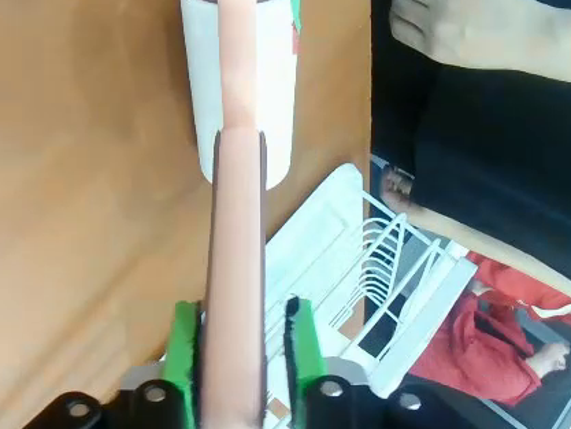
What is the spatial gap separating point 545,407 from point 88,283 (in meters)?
5.366

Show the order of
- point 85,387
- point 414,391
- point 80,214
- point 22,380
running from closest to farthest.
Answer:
1. point 414,391
2. point 80,214
3. point 22,380
4. point 85,387

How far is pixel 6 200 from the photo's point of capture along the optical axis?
176 mm

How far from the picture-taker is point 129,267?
0.269 m

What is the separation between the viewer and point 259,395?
0.118 metres

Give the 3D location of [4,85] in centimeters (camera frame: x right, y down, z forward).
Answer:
(-9.7, -4.5, 14.9)

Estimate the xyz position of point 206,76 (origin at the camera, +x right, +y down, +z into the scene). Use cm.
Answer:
(-3.1, -5.4, 18.8)

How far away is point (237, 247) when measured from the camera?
136mm

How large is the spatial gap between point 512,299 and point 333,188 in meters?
2.074

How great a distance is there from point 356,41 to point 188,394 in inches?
11.14

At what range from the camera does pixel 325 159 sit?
15.54 inches

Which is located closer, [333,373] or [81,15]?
[333,373]

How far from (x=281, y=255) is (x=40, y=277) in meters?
0.221

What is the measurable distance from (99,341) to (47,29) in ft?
0.656

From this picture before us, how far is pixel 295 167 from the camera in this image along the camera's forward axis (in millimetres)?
362

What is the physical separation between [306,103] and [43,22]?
200mm

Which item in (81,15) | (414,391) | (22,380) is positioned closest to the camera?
(414,391)

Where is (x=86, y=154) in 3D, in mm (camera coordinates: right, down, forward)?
(-85, -26, 199)

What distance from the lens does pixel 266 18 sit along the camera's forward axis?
0.168 metres

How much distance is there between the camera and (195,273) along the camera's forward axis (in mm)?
332

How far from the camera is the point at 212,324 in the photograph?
0.125 m

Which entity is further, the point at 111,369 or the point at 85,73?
the point at 111,369

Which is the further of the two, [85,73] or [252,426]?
[85,73]
